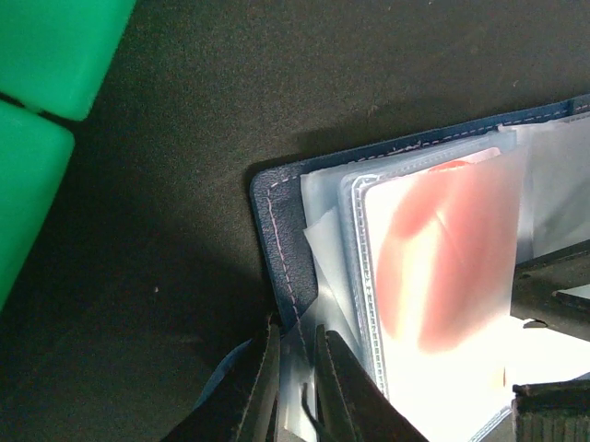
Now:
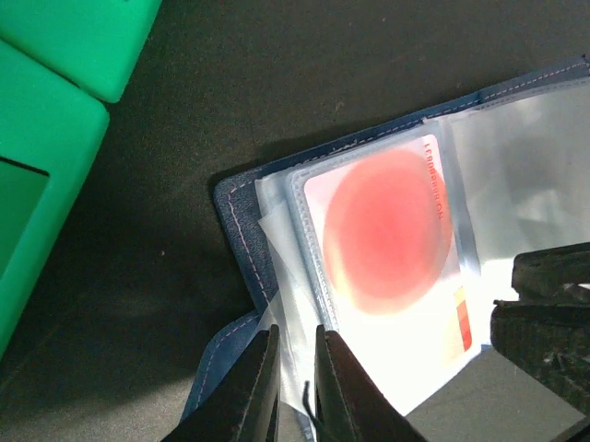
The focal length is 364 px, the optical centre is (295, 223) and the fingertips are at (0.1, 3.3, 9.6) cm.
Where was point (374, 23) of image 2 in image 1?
[422, 6]
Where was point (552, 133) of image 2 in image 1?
out of view
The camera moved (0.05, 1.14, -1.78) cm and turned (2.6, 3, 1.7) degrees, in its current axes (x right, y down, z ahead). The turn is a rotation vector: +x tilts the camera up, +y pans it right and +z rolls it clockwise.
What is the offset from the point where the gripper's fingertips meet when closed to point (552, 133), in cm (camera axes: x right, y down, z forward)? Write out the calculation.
In image 1: out of view, so can't triangulate
Depth ≈ 14.4 cm
Right of the camera ≈ 10.3 cm
Down from the camera ≈ -3.7 cm
Offset = (right, down, depth) - fingertips = (10.3, -3.7, 14.4) - (0.1, 3.3, 9.6) = (10.2, -7.0, 4.8) cm
Would closing now pinch that exact spot? no
